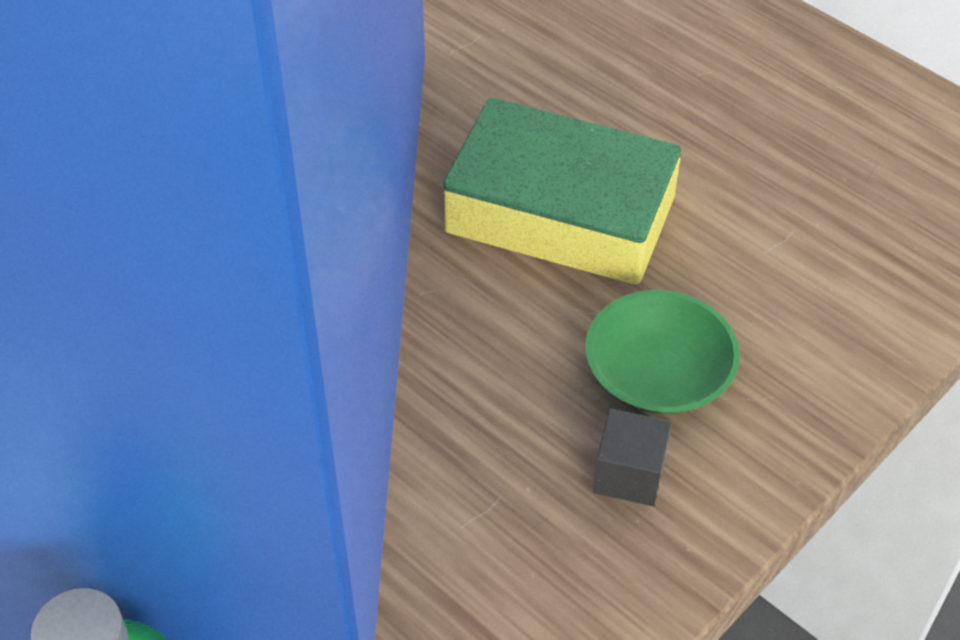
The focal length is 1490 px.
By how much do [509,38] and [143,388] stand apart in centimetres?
52.7

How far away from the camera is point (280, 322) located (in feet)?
1.405

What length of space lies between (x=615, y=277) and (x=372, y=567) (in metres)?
0.234

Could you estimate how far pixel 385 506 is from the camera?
71.0 cm

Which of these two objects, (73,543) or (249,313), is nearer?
(249,313)

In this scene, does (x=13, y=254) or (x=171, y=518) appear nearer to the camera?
(x=13, y=254)

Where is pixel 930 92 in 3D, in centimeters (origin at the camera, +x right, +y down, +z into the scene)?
(27.3, -13.8, 89.9)

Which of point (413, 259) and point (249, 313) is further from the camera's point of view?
point (413, 259)

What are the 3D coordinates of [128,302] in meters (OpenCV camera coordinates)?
(-0.100, -0.005, 0.424)

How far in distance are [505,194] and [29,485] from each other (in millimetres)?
354

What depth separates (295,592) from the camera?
555mm

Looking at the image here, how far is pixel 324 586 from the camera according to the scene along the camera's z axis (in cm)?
55.0

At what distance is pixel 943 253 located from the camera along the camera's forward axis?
32.19 inches

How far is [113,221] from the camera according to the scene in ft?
1.302

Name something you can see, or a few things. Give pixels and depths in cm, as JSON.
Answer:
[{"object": "sponge", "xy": [561, 189], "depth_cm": 79.3}]

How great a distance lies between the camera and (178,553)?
535mm

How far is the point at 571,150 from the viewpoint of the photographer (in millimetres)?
811

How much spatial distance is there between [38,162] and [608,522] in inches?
15.66
